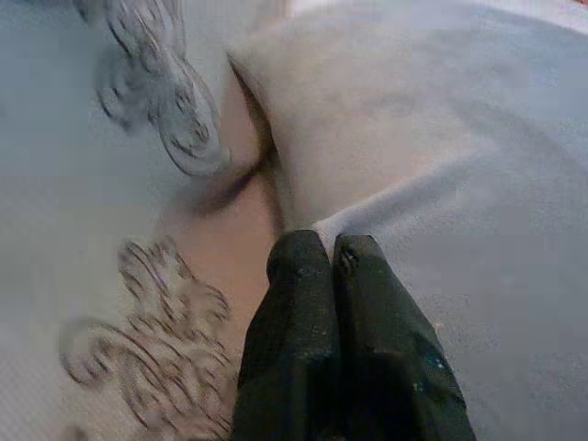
Less than 7 cm between the lens and point <474, 292>? No.
Compare the depth of point <426, 85> and point <80, 308>; which is closer to the camera? point <80, 308>
What's the depth of point <491, 341> in this frame (centimetres)? 9.7
Give the 3D distance separating point <491, 341> and point <150, 366>. I need it in centimetres. 9.5
